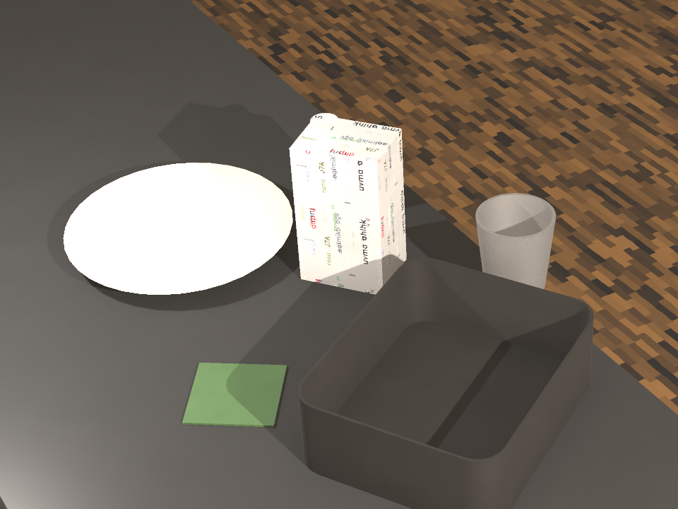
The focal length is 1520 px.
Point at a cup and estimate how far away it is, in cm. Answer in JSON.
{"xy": [516, 251], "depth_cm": 144.3}
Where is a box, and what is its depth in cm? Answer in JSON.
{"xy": [349, 203], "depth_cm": 150.3}
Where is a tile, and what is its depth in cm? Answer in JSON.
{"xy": [235, 394], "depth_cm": 144.2}
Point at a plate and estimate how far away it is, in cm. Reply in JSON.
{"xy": [178, 228], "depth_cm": 166.9}
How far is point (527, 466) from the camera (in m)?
1.316
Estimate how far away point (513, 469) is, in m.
1.280
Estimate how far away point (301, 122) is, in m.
1.844
